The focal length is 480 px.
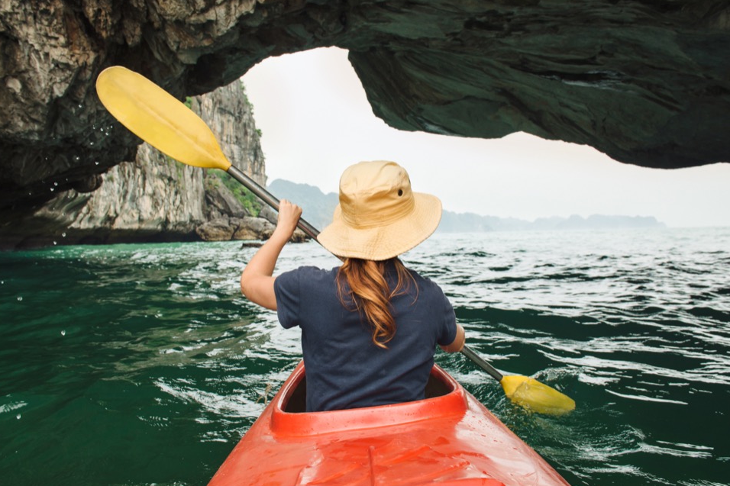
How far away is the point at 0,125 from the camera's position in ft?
22.7

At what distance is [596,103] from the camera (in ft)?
29.9

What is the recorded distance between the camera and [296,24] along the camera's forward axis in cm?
724

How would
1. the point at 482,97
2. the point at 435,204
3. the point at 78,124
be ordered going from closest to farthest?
1. the point at 435,204
2. the point at 78,124
3. the point at 482,97

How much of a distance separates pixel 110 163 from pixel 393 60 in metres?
6.23

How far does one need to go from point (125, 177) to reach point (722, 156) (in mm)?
24437

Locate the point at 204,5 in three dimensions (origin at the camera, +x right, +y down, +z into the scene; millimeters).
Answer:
(-2069, -3053, 6122)

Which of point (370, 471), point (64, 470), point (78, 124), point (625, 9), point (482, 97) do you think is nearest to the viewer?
point (370, 471)

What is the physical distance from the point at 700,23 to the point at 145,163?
1073 inches

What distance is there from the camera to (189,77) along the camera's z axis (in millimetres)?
8395

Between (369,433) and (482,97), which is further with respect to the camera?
(482,97)

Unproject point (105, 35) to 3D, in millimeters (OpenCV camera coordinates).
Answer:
(-3541, -2834, 6472)

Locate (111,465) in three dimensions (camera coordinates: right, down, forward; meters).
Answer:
(-1.26, 1.10, 2.34)

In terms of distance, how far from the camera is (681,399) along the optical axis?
3207 mm

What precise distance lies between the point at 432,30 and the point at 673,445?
20.8ft

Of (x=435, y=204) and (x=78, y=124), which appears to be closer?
(x=435, y=204)

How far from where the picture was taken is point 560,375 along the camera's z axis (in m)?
3.75

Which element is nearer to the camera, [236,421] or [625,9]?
[236,421]

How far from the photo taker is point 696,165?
11.1 m

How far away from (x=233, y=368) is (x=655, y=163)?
11033 mm

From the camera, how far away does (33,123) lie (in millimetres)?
6930

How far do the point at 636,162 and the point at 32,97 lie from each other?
1195 cm

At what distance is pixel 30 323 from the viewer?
5033 mm
